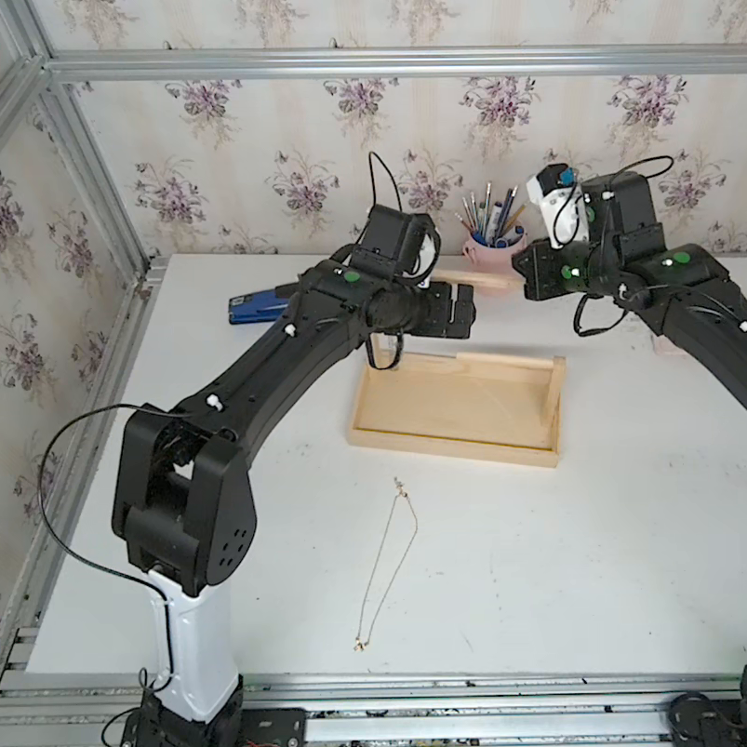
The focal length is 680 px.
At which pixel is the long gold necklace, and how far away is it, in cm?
(372, 578), 86.7 cm
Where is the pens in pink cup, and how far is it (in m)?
(488, 221), 1.138 m
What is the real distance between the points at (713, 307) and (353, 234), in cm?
77.1
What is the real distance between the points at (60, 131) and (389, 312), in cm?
67.9
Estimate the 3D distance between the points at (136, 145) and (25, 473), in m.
0.517
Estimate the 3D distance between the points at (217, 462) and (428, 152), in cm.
75.7
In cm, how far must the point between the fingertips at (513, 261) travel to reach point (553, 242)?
11.5
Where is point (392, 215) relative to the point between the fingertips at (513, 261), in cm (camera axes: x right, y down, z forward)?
-14.0, -3.2, -16.6
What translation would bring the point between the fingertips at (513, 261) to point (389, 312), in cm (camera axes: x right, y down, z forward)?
-14.1, 6.7, -19.6
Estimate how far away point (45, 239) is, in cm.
100.1
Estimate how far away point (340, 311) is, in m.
0.616
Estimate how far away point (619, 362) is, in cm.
105.7
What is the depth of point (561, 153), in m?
1.119
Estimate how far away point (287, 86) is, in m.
1.021
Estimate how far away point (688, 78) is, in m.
1.025
